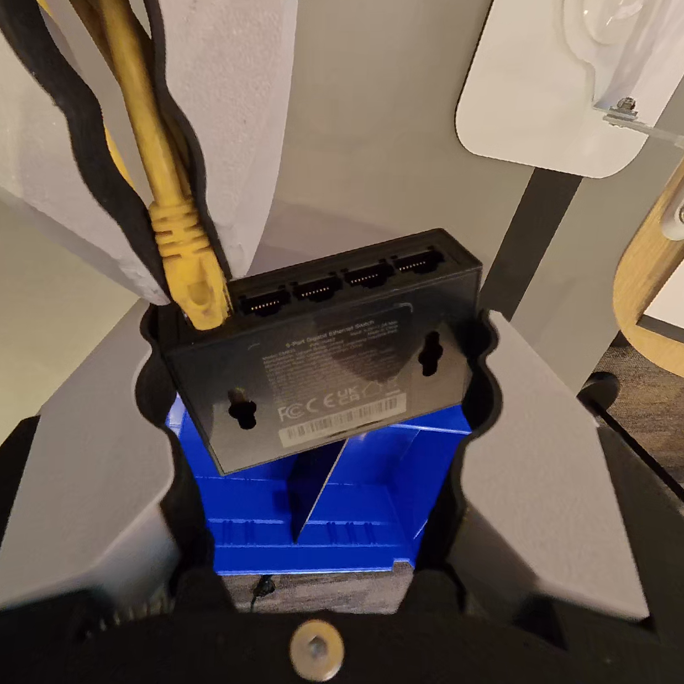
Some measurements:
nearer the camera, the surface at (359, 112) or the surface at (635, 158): the surface at (359, 112)
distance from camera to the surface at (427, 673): 0.05 m
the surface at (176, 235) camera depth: 0.09 m
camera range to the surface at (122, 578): 0.06 m
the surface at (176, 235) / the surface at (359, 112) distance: 0.26 m
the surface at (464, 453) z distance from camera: 0.08 m
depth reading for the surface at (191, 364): 0.11 m
